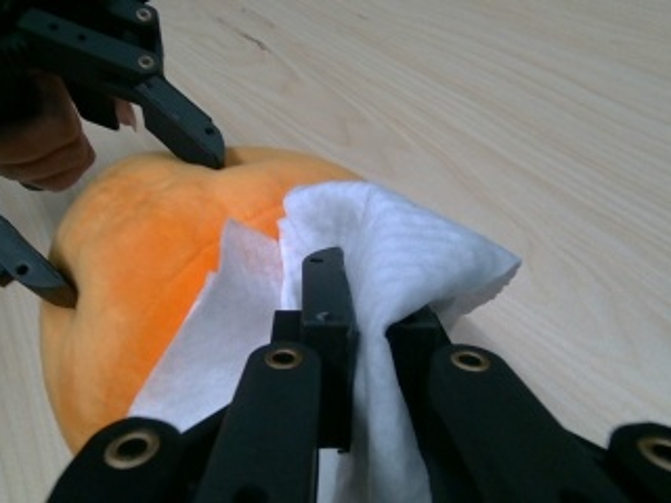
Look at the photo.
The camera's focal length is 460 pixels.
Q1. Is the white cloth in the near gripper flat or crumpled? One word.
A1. Crumpled

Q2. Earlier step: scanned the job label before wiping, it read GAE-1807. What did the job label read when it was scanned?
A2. The job label read GAE-1807.

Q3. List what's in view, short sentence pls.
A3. In view are an orange plush object, a white cloth, two black grippers, part of a hand and a light wood-grain surface.

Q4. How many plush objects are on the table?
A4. There is one plush object on the table.

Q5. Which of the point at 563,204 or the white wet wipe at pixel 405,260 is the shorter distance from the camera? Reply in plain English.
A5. The white wet wipe at pixel 405,260, it seems.

